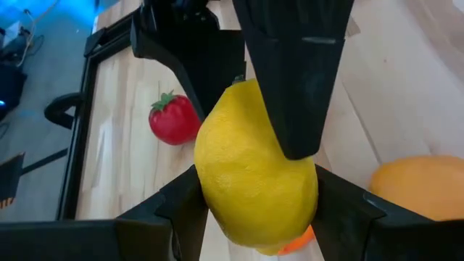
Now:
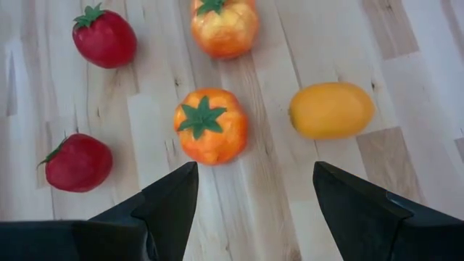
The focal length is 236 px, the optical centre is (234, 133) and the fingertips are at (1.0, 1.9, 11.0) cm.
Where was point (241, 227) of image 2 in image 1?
out of view
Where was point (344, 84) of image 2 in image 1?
[441, 158]
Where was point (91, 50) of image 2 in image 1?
[162, 130]
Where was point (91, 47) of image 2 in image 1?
[163, 127]
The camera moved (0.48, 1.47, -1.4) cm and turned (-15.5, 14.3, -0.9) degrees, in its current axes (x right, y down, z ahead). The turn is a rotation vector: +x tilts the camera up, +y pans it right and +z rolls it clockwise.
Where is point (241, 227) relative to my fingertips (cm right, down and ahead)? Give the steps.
In image 1: out of view, so can't triangulate
Depth by eye ≈ 26.7 cm
Right of the camera = (x - centre x) * depth / focal length = (241 - 234) * 26.7 / 236 = 0.8 cm
Down from the camera = (y - centre y) * depth / focal length = (227 - 133) * 26.7 / 236 = 10.6 cm
Offset = (right, down, depth) - fingertips = (0.8, 10.6, 26.7) - (1.0, 1.9, 11.0) = (-0.2, 8.7, 15.7) cm
Between the fingers? no
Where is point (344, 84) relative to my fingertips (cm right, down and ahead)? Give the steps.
In image 1: (441, 158)
Lens distortion: small
Without the rotation = (441, 158) rotated by (15.5, -14.3, 0.9) degrees = (355, 97)
Shift in y = 97 - 84 = 13 px
Pixels from centre = 97 - 133 = -36 px
Depth = (focal length * move down - pixels from centre * move ahead) / shift = (236 * 1.47 - (-36) * (-1.4)) / 13 = (346.92 - 50.4) / 13 = 296.52 / 13 = 22.8 cm
Right of the camera = (x - centre x) * depth / focal length = (344 - 234) * 22.8 / 236 = 10.6 cm
Down from the camera = (y - centre y) * depth / focal length = (84 - 133) * 22.8 / 236 = -4.7 cm
Offset = (right, down, depth) - fingertips = (10.6, -4.7, 22.8) - (1.0, 1.9, 11.0) = (9.6, -6.6, 11.8) cm
Between the fingers? no
